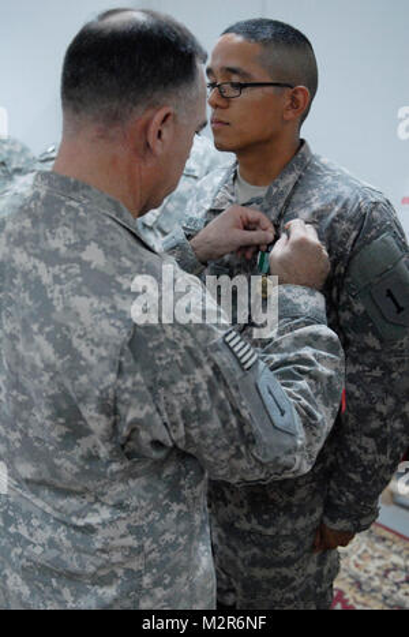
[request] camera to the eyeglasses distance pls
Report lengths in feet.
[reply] 4.8
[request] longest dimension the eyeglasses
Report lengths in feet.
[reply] 0.5
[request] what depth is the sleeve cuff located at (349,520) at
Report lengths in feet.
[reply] 5.0
